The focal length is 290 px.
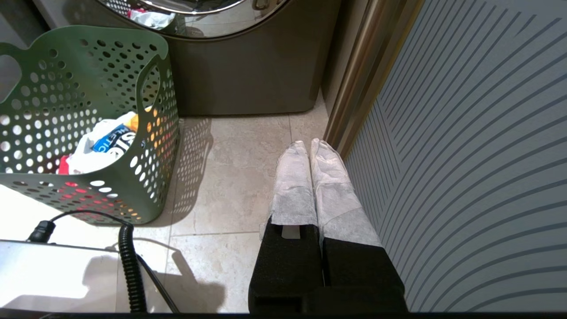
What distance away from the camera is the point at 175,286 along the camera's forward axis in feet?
2.07

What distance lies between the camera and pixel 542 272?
0.18m

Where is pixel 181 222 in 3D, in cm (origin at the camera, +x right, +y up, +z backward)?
(-26.0, -16.1, -72.2)

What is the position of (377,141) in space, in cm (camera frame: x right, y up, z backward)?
(13.0, 2.4, -39.6)

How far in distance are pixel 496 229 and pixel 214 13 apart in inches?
24.85

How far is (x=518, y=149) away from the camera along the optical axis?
191mm

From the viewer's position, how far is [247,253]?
69.0 cm

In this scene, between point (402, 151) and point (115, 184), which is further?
point (115, 184)

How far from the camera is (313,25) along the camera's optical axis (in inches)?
26.93

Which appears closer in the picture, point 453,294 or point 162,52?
point 453,294

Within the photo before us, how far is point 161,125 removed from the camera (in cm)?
62.8

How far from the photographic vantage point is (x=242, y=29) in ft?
2.16

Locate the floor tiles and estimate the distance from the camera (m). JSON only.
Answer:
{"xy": [230, 177], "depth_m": 0.808}

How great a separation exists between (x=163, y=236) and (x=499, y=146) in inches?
27.54

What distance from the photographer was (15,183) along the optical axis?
0.47m

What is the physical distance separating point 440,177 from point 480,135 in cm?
5.9

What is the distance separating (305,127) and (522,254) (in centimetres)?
76.7

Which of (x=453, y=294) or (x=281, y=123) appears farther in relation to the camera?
(x=281, y=123)
